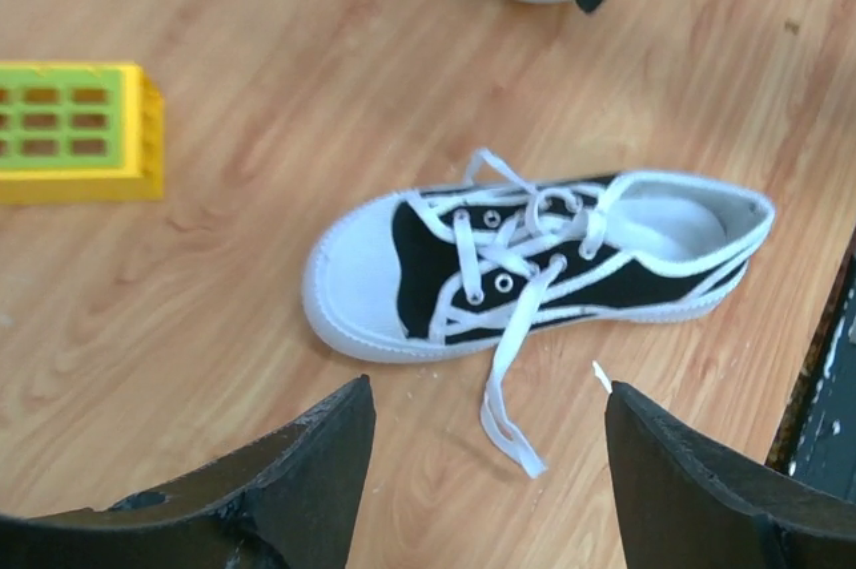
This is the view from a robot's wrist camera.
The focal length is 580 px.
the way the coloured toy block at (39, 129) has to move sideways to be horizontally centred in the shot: right.
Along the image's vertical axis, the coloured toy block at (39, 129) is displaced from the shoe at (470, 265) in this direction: up.
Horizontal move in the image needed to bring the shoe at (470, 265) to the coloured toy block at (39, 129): left.
